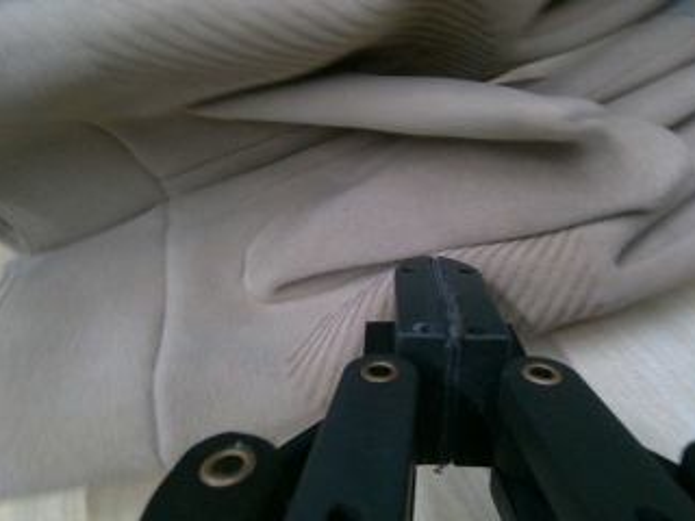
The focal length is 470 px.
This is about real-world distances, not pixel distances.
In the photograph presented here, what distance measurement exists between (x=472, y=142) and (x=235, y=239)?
2.47 inches

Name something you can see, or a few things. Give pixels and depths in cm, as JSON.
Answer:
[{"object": "palm fabric", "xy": [285, 270], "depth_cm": 10.3}]

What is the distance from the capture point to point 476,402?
0.072 metres

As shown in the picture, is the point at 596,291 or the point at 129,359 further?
the point at 129,359

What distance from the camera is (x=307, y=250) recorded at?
0.340 ft

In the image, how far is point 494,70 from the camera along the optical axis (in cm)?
12.1

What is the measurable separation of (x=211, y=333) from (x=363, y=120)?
0.184 feet

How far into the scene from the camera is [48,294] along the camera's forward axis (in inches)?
5.15

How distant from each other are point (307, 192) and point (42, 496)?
0.086m

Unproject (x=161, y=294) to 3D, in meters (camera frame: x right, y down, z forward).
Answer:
(-0.045, 0.008, 0.119)

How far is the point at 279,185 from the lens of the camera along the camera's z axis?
5.01 inches

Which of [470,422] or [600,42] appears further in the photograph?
[600,42]

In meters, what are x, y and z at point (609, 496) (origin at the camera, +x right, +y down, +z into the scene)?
(0.027, 0.024, 0.046)

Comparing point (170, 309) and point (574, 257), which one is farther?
point (170, 309)

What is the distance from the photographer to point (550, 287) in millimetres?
90

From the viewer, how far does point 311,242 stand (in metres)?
0.104

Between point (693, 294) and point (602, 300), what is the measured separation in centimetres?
2.3

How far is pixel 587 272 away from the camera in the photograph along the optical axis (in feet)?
0.290
